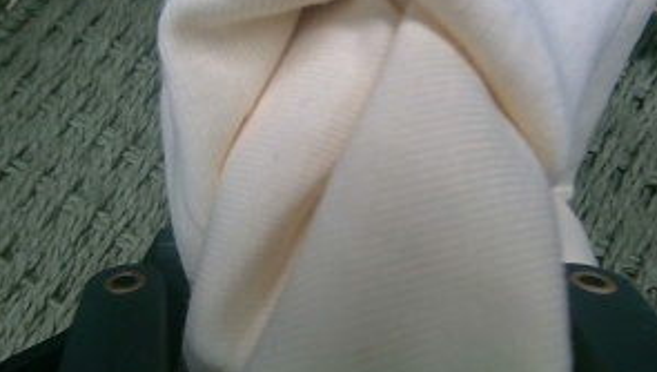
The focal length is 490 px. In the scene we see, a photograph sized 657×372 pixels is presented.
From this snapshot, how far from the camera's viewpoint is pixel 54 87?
0.501 feet

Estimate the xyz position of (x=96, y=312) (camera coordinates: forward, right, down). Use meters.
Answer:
(0.067, -0.033, 0.018)

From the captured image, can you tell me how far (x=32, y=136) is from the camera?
0.487ft

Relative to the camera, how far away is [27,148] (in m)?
0.148

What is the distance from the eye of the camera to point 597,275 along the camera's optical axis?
8.0cm

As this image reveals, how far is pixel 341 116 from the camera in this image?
63mm

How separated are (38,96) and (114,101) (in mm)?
25

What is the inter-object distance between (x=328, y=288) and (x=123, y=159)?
0.362 feet

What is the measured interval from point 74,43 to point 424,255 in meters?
0.150

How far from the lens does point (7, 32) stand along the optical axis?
15.7cm

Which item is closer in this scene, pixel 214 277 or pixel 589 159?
pixel 214 277

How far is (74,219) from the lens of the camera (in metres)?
0.142

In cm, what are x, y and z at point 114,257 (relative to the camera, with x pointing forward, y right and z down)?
(14.1, -6.4, 2.1)

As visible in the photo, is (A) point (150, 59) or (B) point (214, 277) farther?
(A) point (150, 59)

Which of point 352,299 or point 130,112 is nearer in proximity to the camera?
point 352,299

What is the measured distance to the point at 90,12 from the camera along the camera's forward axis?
0.160m

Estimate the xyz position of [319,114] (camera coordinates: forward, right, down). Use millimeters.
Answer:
(63, -1, -9)

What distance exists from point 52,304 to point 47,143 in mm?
51

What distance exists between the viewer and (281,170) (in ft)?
0.209

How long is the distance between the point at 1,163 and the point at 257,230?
0.124m

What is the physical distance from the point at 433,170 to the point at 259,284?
0.091ft
